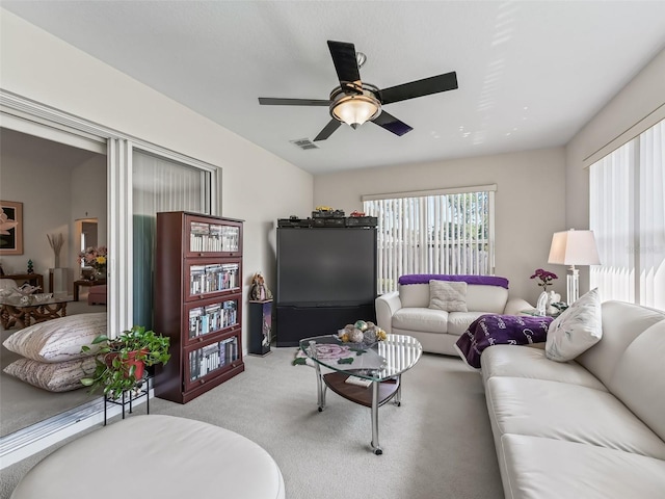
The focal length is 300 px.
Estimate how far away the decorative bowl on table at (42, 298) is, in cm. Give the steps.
Opposite edges: (29, 300), (52, 299)
Physical size ≈ 22.1 cm
Apparent size = √((52 − 29)² + (300 − 299)²) = 23 px
Depth = focal length × physical size / apparent size = 300 × 22.1 / 23 = 288.3 cm
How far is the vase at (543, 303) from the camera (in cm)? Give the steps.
Opposite edges: (544, 290), (540, 315)
Physical size ≈ 25.3 cm
Apparent size = √((544 − 540)² + (315 − 290)²) = 25 px
Depth = focal length × physical size / apparent size = 300 × 25.3 / 25 = 303.6 cm
